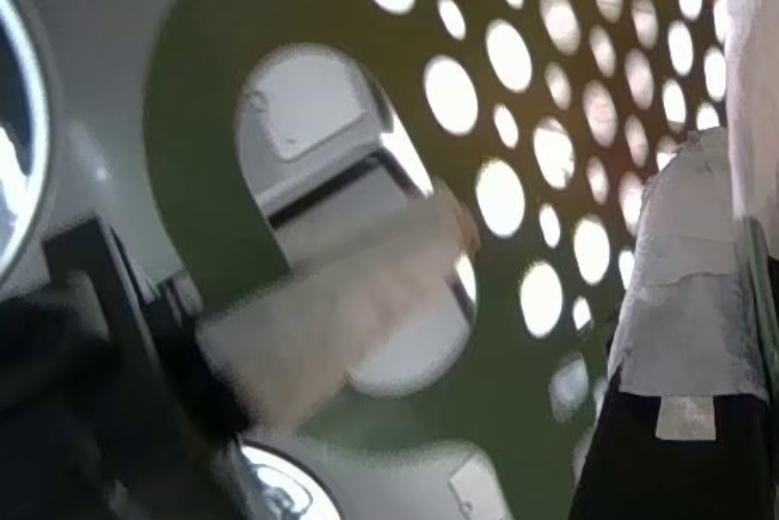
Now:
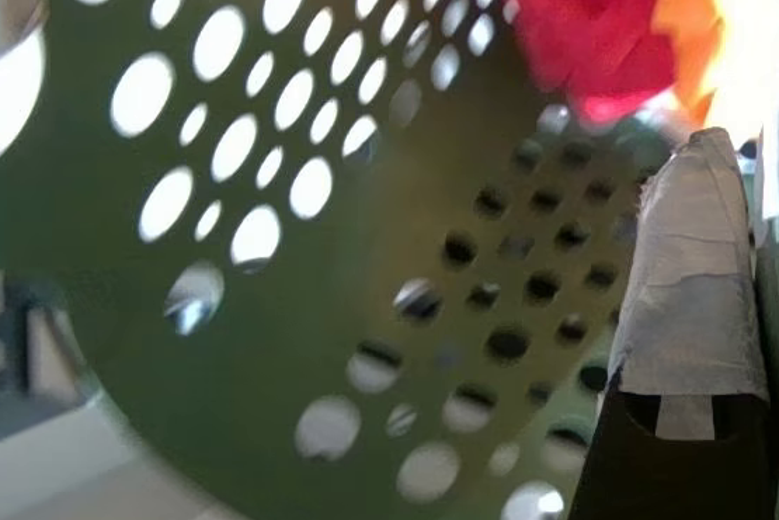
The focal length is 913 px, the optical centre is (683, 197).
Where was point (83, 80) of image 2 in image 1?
moved
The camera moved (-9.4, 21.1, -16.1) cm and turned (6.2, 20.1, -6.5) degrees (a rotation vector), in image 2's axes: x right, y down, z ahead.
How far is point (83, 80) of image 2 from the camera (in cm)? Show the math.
In image 1: it moved, so can't triangulate
Depth by eye ≈ 19.4 cm
